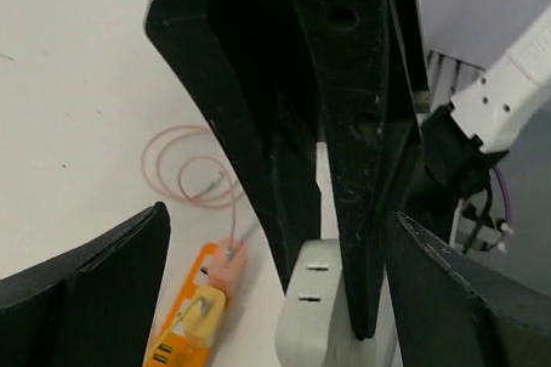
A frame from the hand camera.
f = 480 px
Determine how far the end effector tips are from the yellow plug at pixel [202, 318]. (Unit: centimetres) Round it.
30 centimetres
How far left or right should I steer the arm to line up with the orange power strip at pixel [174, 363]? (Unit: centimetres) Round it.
left 10 centimetres
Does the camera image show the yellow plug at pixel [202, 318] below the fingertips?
yes
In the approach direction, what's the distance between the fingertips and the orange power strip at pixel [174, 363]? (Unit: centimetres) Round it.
5 centimetres
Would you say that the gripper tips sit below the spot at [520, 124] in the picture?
yes
